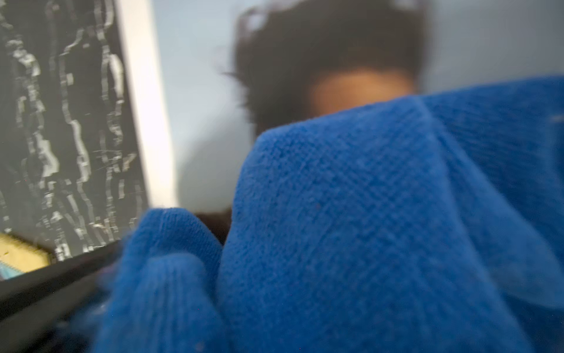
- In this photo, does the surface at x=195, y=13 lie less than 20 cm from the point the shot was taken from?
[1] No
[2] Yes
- 2
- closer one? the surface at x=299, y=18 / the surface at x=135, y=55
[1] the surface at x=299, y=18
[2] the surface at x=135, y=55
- 1
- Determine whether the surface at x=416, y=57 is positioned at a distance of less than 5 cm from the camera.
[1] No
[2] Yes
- 1
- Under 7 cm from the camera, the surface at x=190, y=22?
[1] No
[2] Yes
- 1
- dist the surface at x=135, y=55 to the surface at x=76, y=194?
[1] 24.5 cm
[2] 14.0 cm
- 2
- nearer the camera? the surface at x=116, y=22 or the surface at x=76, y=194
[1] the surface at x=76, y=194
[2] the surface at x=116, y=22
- 2
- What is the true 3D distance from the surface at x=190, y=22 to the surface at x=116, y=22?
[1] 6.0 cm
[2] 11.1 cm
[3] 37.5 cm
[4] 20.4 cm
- 1
